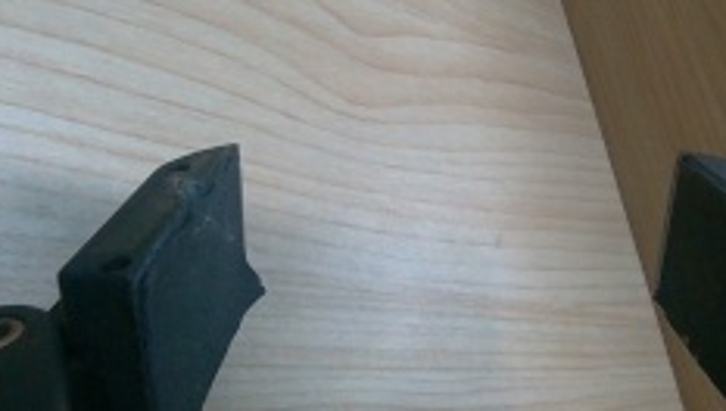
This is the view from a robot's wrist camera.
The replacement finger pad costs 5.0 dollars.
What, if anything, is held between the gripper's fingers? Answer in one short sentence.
There is nothing between the gripper's fingers.

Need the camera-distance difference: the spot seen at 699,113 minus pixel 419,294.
Around 34 mm deeper.

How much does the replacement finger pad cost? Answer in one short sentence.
The replacement finger pad costs 5.0 dollars.

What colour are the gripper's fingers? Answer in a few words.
Black or very dark grey.

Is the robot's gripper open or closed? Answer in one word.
Open

